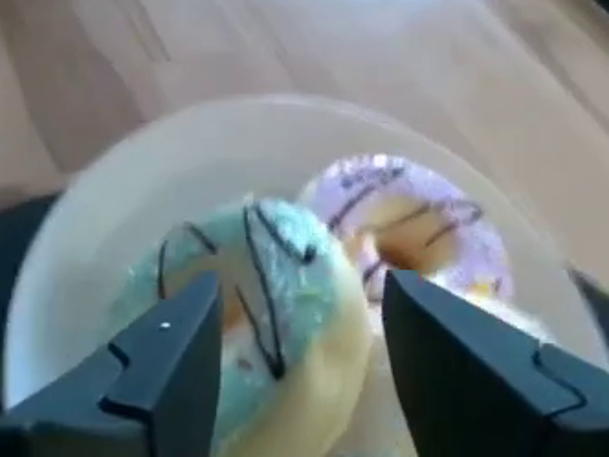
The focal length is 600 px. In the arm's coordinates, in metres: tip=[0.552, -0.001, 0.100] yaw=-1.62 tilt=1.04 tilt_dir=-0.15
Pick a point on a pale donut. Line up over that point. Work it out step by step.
Pale donut: pixel (296, 336)
Where the gripper would land: (284, 350)
Gap right in the image ~ 0.003 m
Gap up in the image ~ 0.003 m
Image right, in the arm's axes = (cos(yaw), sin(yaw)) = (cos(-1.62), sin(-1.62)) = (-0.049, -0.999)
Image up, in the arm's axes = (-sin(yaw), cos(yaw)) = (0.999, -0.049)
Move = gap right * image right + gap up * image up = 0.003 * (-0.049, -0.999) + 0.003 * (0.999, -0.049) = (0.003, -0.003) m
New position = tip + move = (0.552, -0.001) + (0.003, -0.003) = (0.555, -0.004) m
Length of the move = sqrt(0.003**2 + (-0.003)**2) = 0.004 m
Lined up before the move (within 0.02 m)? 0.004 < 0.02, so yes
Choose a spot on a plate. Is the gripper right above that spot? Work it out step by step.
Plate: pixel (239, 145)
Where the gripper would land: (284, 350)
Gap right in the image ~ -0.004 m
Gap up in the image ~ 0.108 m
Image right, in the arm's axes = (cos(yaw), sin(yaw)) = (cos(-1.62), sin(-1.62)) = (-0.049, -0.999)
Image up, in the arm's axes = (-sin(yaw), cos(yaw)) = (0.999, -0.049)
Move = gap right * image right + gap up * image up = -0.004 * (-0.049, -0.999) + 0.108 * (0.999, -0.049) = (0.108, -0.001) m
New position = tip + move = (0.552, -0.001) + (0.108, -0.001) = (0.660, -0.002) m
Length of the move = sqrt(0.108**2 + (-0.001)**2) = 0.108 m
Lined up (within 0.02 m)? 0.108 >= 0.02, so no
